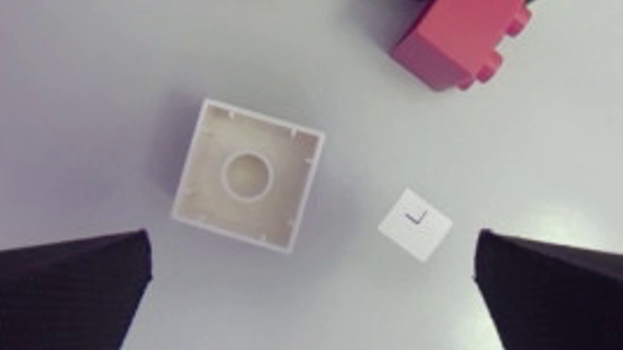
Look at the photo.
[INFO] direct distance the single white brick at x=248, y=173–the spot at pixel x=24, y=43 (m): 0.086
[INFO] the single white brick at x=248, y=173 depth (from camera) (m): 0.136
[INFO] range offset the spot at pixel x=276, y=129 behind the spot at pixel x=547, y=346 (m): 0.058
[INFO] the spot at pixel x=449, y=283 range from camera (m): 0.157
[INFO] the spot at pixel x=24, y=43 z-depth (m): 0.148
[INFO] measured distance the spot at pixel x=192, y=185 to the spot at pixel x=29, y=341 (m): 0.074
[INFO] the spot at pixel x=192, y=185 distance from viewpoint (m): 0.133
